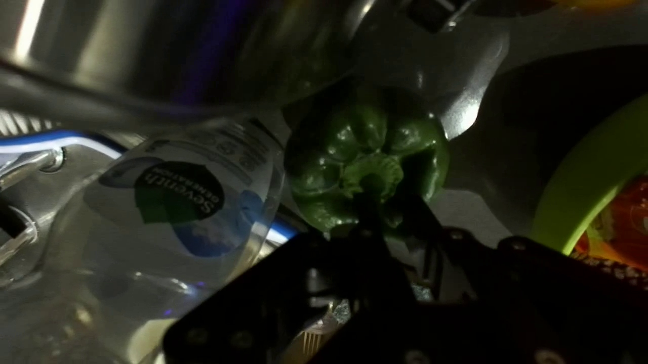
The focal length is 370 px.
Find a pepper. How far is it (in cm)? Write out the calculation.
Pixel: (367, 143)
Endpoints: (284, 159), (448, 153)
Size in the image = √((448 - 284)² + (159 - 153)²) = 164 px
Physical size ≈ 7.6 cm
Depth = focal length · physical size / size in the image = 370 · 7.6 / 164 = 17.1 cm
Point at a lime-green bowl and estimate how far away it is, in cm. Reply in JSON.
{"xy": [606, 160], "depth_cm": 16.3}
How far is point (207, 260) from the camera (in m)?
0.156
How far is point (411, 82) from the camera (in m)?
0.232
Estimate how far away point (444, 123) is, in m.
0.241
